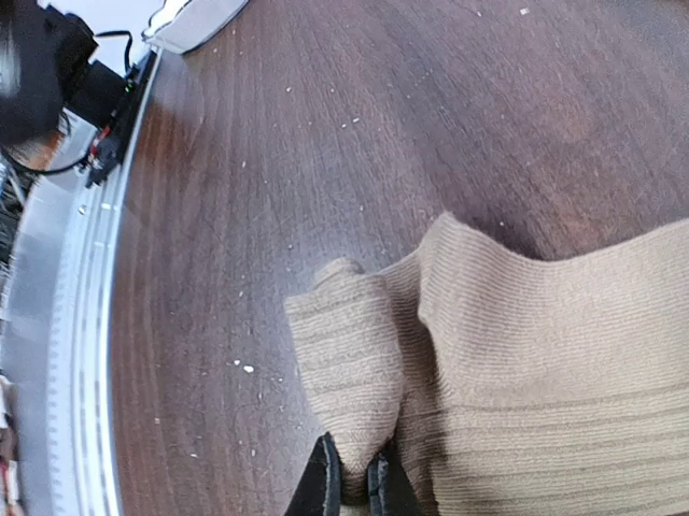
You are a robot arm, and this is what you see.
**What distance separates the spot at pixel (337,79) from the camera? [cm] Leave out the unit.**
16.5

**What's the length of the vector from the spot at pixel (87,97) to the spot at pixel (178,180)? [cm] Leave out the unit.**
20.4

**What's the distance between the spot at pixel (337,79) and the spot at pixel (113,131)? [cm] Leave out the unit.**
27.5

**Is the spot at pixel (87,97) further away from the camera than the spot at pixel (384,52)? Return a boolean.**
true

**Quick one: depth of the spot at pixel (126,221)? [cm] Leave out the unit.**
23.4

